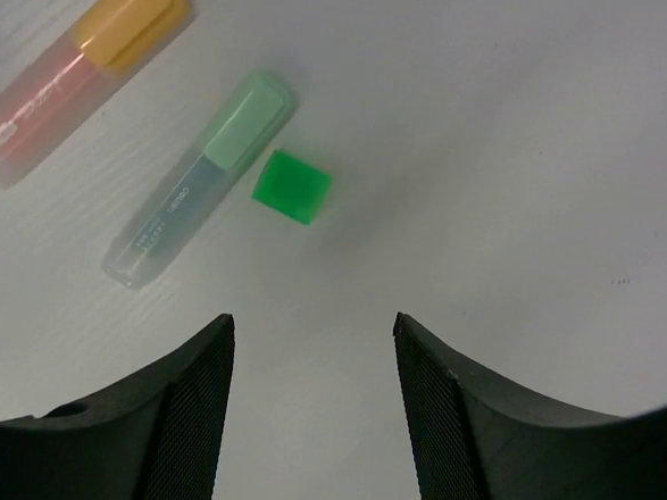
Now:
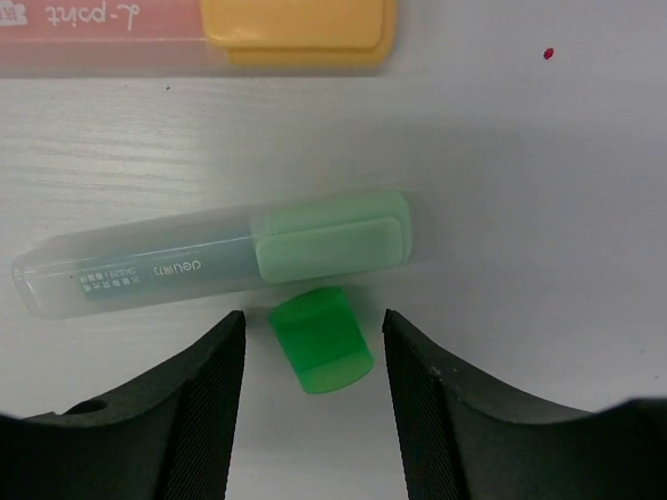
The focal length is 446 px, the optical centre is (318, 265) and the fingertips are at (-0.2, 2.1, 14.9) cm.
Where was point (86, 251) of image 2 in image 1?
[135, 226]
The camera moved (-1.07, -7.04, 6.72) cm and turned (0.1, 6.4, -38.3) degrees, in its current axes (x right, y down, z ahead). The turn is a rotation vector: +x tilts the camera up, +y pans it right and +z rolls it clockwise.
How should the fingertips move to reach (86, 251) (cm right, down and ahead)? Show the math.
Same point in image 1: (135, 226)
Lens distortion: small
Corrected for the turn = (135, 226) rotated by (-0.1, -6.4, 38.3) degrees = (145, 98)
Disparity in y = 98 − 251 = -153 px
Pixels from centre = 98 − 265 = -167 px
Depth = (focal length × move down − pixels from centre × move ahead) / disparity = (446 × (-7.04) − (-167) × 6.72) / (-153) = (-3139.84 − (-1122.24)) / (-153) = -2017.6 / (-153) = 13.2 cm
Right of the camera = (x − centre x) × depth / focal length = (86 − 318) × 13.2 / 446 = -6.9 cm
Down from the camera = (y − centre y) × depth / focal length = (251 − 265) × 13.2 / 446 = -0.4 cm
Offset = (right, down, depth) − fingertips = (-6.9, -0.4, 13.2) − (-0.2, 2.1, 14.9) = (-6.7, -2.5, -1.7) cm
Between the fingers? no
